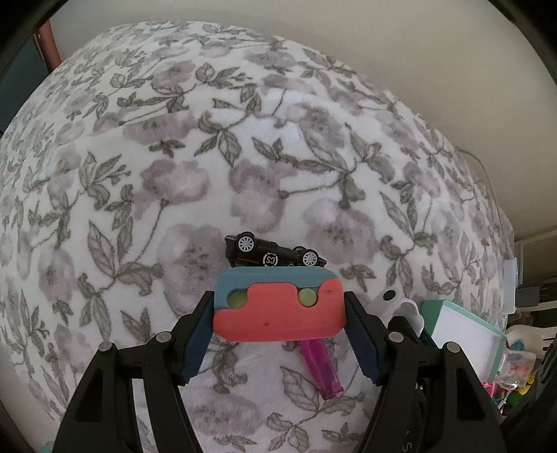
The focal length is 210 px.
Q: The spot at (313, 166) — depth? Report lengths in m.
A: about 0.19 m
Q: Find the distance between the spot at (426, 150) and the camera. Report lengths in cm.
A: about 24 cm
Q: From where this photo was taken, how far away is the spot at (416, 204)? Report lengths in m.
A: about 0.21 m
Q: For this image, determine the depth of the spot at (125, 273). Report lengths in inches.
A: about 6 in
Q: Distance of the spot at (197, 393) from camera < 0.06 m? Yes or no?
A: no
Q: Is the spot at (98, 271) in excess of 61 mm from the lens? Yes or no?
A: yes
